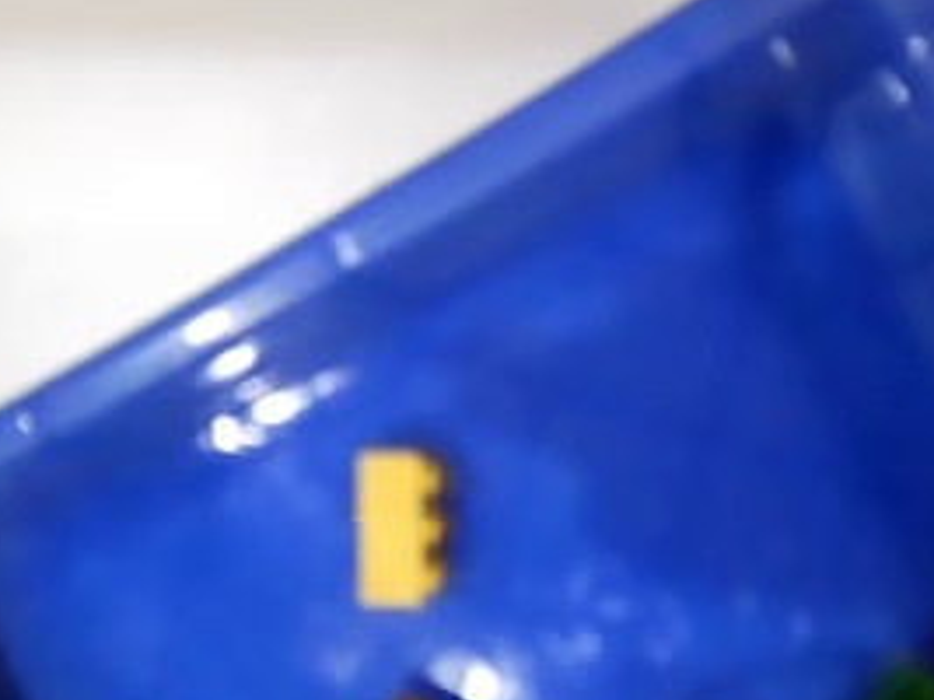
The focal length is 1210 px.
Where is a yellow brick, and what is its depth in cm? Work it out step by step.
Pixel: (397, 477)
Edge pixels: (400, 449), (400, 607)
Span in pixels = 607 − 449 = 158 px
Real span ≈ 3.0 cm
Depth = focal length × real span / span in pixels = 1210 × 3.0 / 158 = 23.0 cm
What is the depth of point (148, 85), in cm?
24.7
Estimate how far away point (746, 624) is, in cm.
22.7
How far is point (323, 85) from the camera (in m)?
0.239
